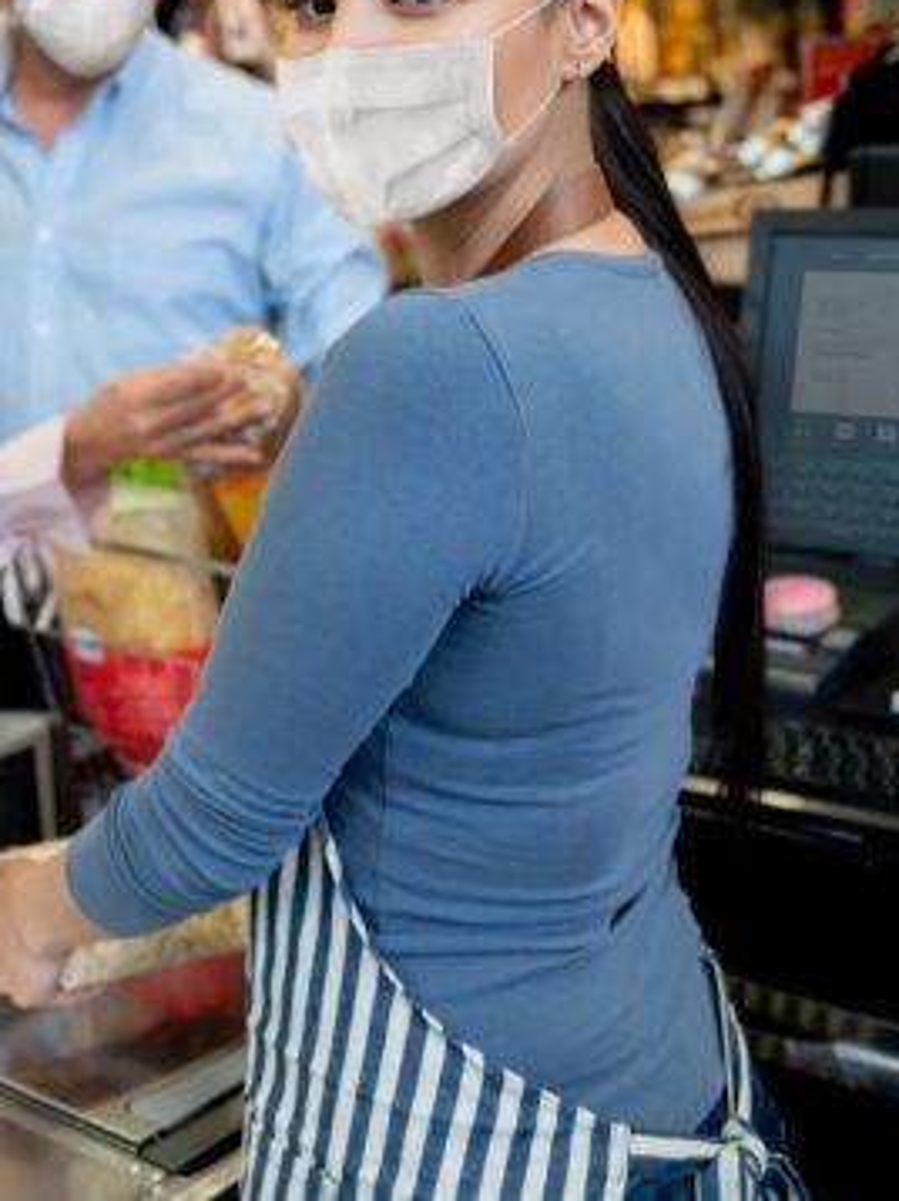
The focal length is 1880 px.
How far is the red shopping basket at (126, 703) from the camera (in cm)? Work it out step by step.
Edge pixels: (63, 652), (207, 652)
Physical size ≈ 13.0 cm
Size in the image = 207 - 63 = 144 px
Depth = focal length · physical size / size in the image = 1880 · 13.0 / 144 = 169.7 cm
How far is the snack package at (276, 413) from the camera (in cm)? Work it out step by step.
Edge pixels: (242, 328), (236, 556)
Physical size ≈ 20.6 cm
Size in the image = √((242 - 236)² + (556 - 328)²) = 228 px
Depth = focal length · physical size / size in the image = 1880 · 20.6 / 228 = 169.9 cm
